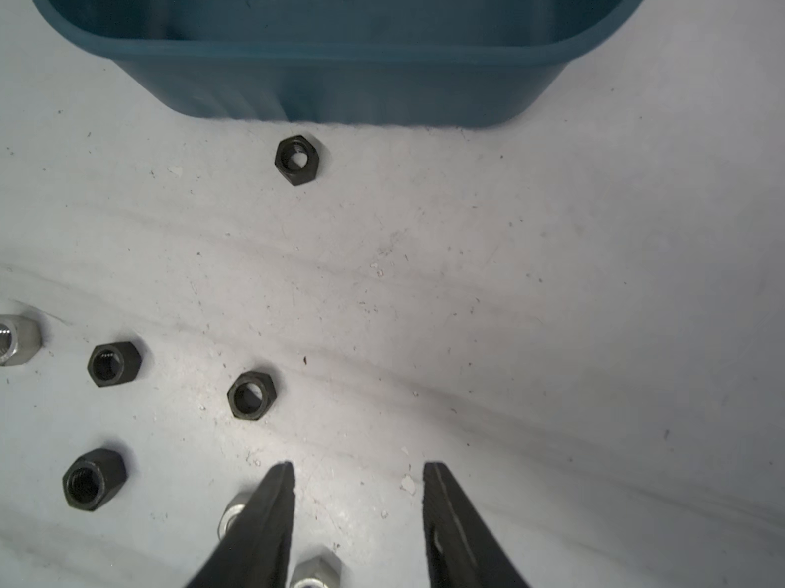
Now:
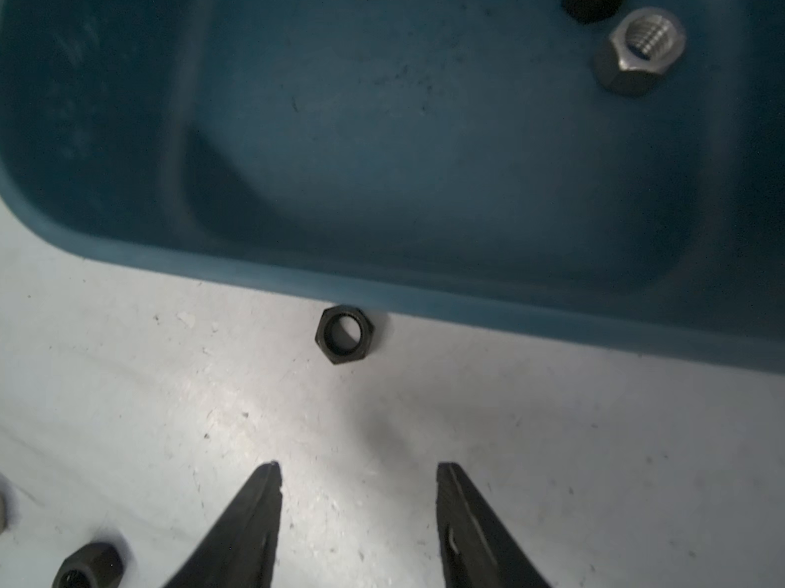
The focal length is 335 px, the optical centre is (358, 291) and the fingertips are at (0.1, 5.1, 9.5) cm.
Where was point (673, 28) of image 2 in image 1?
out of view
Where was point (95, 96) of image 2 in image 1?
out of view
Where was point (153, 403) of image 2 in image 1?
[155, 236]
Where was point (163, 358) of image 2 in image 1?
[160, 202]
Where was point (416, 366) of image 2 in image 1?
[351, 182]
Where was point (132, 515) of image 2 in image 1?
[145, 319]
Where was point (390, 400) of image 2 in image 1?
[334, 208]
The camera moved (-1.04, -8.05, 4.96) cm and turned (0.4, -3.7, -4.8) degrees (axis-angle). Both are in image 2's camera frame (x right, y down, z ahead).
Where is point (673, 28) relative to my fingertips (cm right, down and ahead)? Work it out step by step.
Same point in image 1: out of view, so can't triangulate
Estimated depth ≈ 12.1 cm
Right of the camera ≈ 11.4 cm
Down from the camera ≈ -8.9 cm
Offset = (right, down, depth) − fingertips = (11.4, -8.9, 12.1) − (0.1, 5.1, 9.5) = (11.3, -14.0, 2.6) cm
Between the fingers? no
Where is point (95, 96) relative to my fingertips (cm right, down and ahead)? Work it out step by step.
Same point in image 1: out of view, so can't triangulate
Estimated depth ≈ 11.5 cm
Right of the camera ≈ -9.0 cm
Down from the camera ≈ -6.3 cm
Offset = (right, down, depth) − fingertips = (-9.0, -6.3, 11.5) − (0.1, 5.1, 9.5) = (-9.1, -11.4, 2.0) cm
Between the fingers? no
